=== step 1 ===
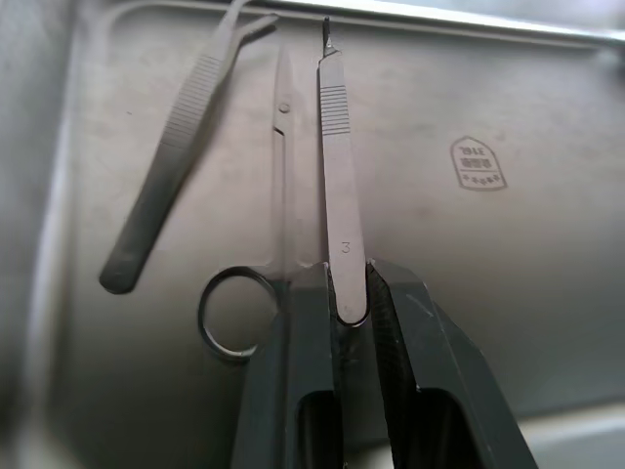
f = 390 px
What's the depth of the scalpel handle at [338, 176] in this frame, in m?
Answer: Close to 0.12 m.
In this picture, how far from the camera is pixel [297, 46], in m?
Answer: Depth: 0.14 m.
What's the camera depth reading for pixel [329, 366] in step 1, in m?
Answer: I'd say 0.06 m.
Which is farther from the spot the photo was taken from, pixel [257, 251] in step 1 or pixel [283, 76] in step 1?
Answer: Pixel [283, 76] in step 1, it's more distant.
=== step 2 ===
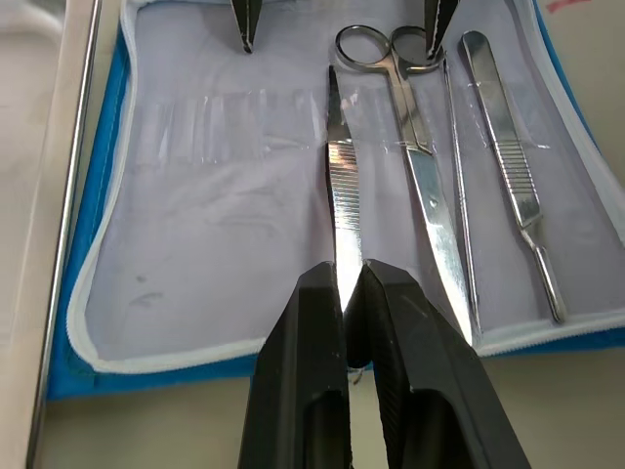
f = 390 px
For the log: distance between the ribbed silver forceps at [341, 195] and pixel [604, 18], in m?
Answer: Estimated: 0.16 m.
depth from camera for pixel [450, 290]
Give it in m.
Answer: Somewhere near 0.13 m.
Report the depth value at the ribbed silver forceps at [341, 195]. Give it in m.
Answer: The camera is 0.13 m from the ribbed silver forceps at [341, 195].
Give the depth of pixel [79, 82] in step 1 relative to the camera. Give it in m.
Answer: Maybe 0.12 m.
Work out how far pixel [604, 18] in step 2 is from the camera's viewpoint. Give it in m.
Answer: Depth: 0.17 m.
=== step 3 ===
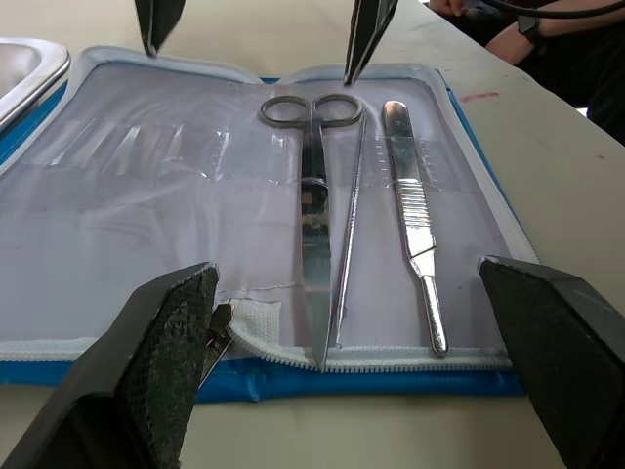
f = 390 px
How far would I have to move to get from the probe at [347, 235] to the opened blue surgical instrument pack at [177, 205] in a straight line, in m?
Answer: Roughly 0.06 m in a straight line.
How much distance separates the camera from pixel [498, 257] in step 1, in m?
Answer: The depth is 0.12 m.
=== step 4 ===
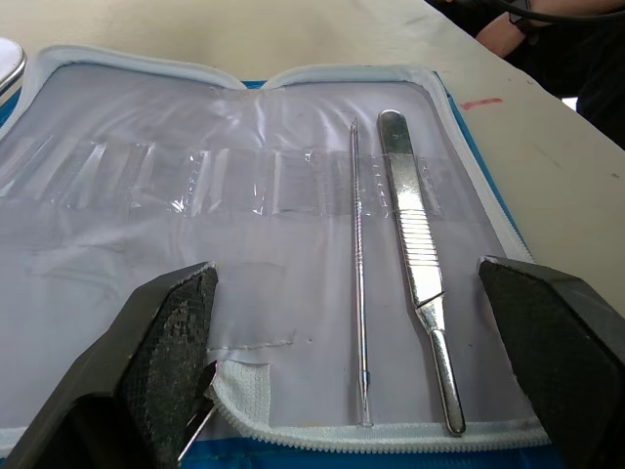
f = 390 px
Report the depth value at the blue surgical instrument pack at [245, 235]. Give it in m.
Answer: Roughly 0.12 m from the viewpoint.
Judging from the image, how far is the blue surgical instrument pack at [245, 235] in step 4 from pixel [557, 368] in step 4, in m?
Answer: That's roughly 0.09 m.
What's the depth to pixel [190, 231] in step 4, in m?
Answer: Looks like 0.12 m.
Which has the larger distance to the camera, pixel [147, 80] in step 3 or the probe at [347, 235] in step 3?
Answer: Probably pixel [147, 80] in step 3.
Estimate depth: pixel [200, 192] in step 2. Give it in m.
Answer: 0.14 m.
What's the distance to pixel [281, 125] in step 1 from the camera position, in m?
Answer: About 0.13 m.
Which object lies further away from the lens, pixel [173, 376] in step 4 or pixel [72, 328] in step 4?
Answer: My answer is pixel [72, 328] in step 4.
